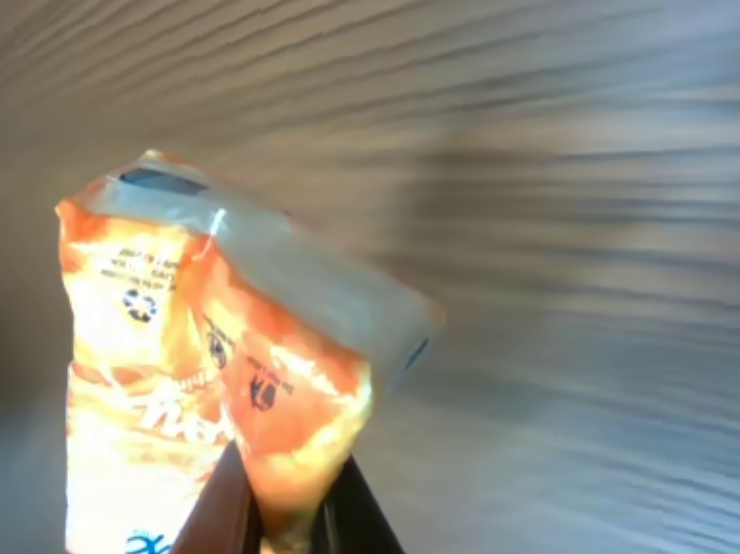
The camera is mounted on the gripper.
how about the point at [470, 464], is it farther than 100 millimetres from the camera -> yes
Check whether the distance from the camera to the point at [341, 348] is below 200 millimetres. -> yes
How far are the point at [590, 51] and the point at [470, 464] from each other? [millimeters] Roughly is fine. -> about 117 millimetres
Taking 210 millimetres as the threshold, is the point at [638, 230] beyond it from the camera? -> no
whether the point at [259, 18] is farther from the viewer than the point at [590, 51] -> yes
